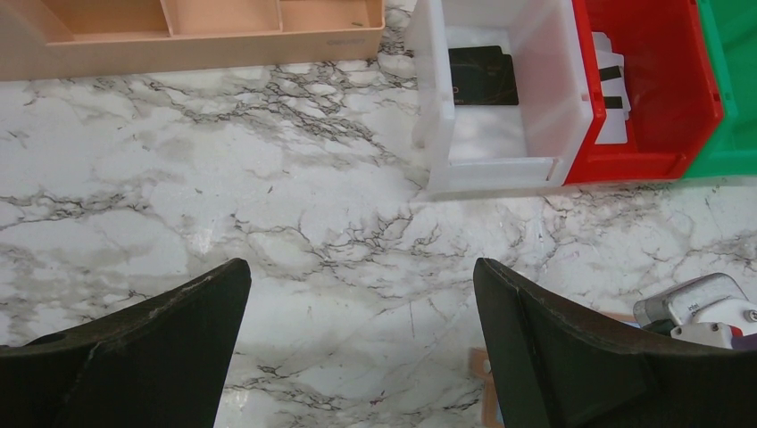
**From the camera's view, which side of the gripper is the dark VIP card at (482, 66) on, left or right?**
right

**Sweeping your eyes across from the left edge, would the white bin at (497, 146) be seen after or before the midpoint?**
after

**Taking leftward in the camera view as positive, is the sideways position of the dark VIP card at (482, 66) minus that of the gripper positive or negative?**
negative

